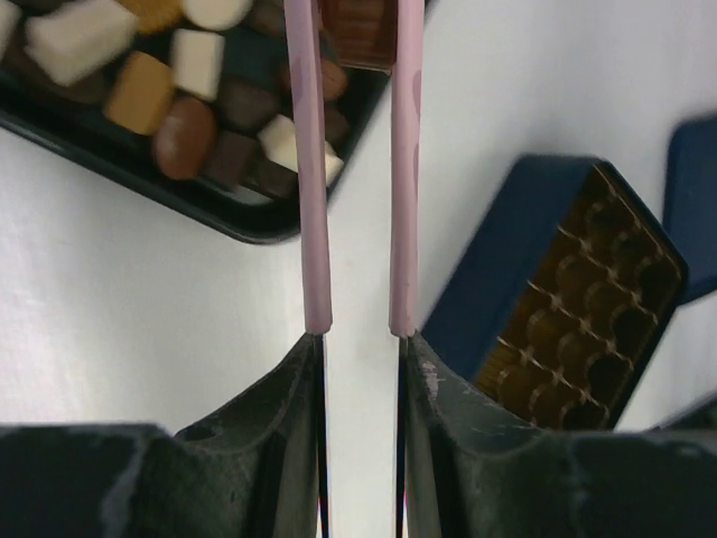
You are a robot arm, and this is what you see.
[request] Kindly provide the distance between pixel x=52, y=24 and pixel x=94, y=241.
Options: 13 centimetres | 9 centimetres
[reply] 9 centimetres
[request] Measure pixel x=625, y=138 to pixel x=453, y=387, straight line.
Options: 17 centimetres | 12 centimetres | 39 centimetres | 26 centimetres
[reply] 39 centimetres
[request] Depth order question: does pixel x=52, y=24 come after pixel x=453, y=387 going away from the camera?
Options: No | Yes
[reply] Yes
